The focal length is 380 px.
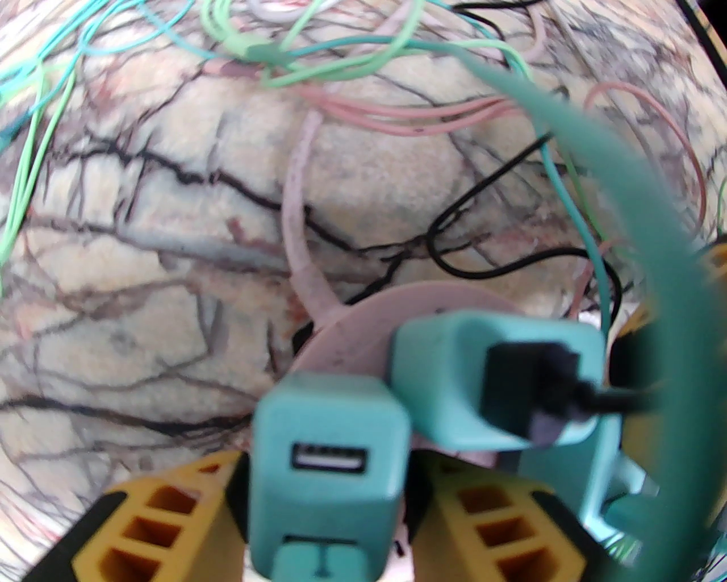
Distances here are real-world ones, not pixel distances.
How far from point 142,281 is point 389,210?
9.8 centimetres

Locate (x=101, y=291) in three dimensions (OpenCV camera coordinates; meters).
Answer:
(-0.090, 0.005, 0.129)

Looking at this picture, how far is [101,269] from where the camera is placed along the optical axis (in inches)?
5.13

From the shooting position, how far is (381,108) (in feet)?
0.49

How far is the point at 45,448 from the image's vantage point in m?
0.12

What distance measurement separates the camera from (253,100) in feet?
0.48

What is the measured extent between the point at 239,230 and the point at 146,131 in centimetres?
6.6

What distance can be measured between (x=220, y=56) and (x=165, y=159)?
0.06m

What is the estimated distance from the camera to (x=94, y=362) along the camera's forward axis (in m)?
0.12

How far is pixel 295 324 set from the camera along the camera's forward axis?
13.2cm

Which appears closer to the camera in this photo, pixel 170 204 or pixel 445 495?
pixel 445 495

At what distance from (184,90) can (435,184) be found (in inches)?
4.64

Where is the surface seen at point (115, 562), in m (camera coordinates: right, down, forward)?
(-0.038, 0.050, 0.042)

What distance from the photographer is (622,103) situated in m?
0.17

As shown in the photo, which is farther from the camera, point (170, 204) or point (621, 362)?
point (170, 204)

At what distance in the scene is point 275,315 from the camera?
133mm

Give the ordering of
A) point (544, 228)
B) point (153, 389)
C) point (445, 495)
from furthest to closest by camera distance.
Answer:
point (544, 228) → point (153, 389) → point (445, 495)

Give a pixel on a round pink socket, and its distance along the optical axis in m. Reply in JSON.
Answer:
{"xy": [364, 324], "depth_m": 0.104}
